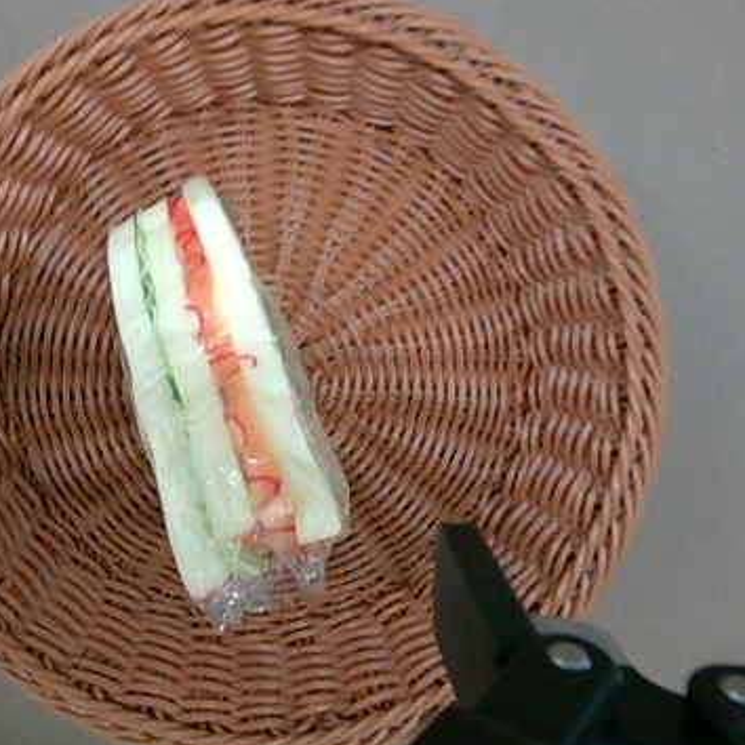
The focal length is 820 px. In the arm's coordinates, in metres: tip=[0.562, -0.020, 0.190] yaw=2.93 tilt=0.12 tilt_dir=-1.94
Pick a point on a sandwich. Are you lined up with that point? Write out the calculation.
Sandwich: at (222, 392)
Going straight down, the gripper lands at: (214, 443)
Gap right in the image ~ 0.002 m
Gap up in the image ~ 0.014 m
Image right, in the arm's axes = (cos(yaw), sin(yaw)) = (cos(2.93), sin(2.93)) = (-0.978, 0.210)
Image up, in the arm's axes = (-sin(yaw), cos(yaw)) = (-0.210, -0.978)
Move = gap right * image right + gap up * image up = 0.002 * (-0.978, 0.210) + 0.014 * (-0.210, -0.978) = (-0.005, -0.013) m
Target = tip + move = (0.562, -0.020) + (-0.005, -0.013) = (0.557, -0.033) m
Distance to move = sqrt((-0.005)**2 + (-0.013)**2) = 0.014 m
Lined up (within 0.02 m)? 0.014 < 0.02, so yes
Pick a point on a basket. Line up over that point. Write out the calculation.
Basket: at (510, 203)
Going straight down, the gripper lands at: (214, 443)
Gap right in the image ~ 0.114 m
Gap up in the image ~ 0.074 m
Image right, in the arm's axes = (cos(yaw), sin(yaw)) = (cos(2.93), sin(2.93)) = (-0.978, 0.210)
Image up, in the arm's axes = (-sin(yaw), cos(yaw)) = (-0.210, -0.978)
Move = gap right * image right + gap up * image up = 0.114 * (-0.978, 0.210) + 0.074 * (-0.210, -0.978) = (-0.127, -0.048) m
Target = tip + move = (0.562, -0.020) + (-0.127, -0.048) = (0.435, -0.068) m
Distance to move = sqrt((-0.127)**2 + (-0.048)**2) = 0.136 m
Lined up already (within 0.02 m)? 0.136 >= 0.02, so no
